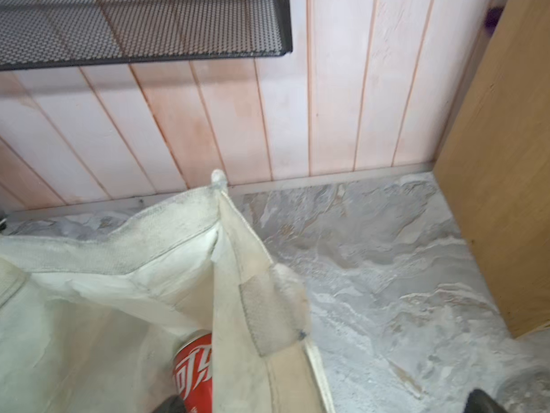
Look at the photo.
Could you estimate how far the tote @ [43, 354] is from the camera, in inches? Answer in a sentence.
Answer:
By my estimate, the tote @ [43, 354] is 7.6 inches from the camera.
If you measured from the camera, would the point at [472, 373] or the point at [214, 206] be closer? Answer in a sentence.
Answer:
Between the point at [472, 373] and the point at [214, 206], the one more in the foreground is the point at [214, 206].
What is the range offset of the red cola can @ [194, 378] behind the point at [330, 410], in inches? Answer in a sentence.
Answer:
Along the optical axis, the red cola can @ [194, 378] is offset behind the point at [330, 410] by 5.3 inches.
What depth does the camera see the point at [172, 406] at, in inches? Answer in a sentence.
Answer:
By my estimate, the point at [172, 406] is 3.5 inches from the camera.
